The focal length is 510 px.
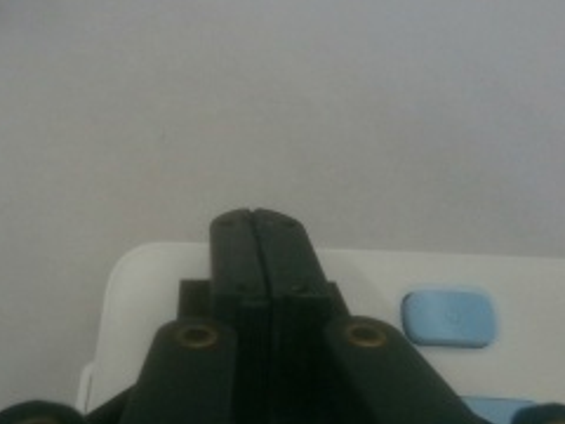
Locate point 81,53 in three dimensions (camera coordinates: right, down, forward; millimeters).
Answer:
(-72, -57, 174)

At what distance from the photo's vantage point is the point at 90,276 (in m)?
0.140

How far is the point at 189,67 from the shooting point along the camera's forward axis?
17.6 cm

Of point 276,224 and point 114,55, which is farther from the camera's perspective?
point 114,55

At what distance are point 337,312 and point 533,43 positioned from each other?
0.501 feet

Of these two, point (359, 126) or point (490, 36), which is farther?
point (490, 36)

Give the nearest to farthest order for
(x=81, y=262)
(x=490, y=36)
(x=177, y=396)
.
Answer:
(x=177, y=396) → (x=81, y=262) → (x=490, y=36)

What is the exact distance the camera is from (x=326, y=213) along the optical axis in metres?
0.157

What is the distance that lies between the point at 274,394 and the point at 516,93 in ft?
0.475

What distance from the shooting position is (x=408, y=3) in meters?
0.196

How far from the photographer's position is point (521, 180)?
16.8 cm

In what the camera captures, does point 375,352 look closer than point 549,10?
Yes

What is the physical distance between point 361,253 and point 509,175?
7.3 centimetres

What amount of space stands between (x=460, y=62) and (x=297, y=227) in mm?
110

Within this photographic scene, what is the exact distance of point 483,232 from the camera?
0.522 ft

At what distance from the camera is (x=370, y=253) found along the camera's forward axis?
120mm

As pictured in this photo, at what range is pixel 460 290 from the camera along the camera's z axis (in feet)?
0.380

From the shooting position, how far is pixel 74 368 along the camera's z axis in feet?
0.424

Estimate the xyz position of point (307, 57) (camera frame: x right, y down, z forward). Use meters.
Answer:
(0.008, -0.054, 0.181)

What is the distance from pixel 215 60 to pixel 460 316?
11.6 cm

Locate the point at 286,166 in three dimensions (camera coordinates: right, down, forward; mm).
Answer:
(0, -14, 162)

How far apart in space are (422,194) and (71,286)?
0.107m

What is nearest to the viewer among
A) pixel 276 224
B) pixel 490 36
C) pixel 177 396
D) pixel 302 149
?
pixel 177 396
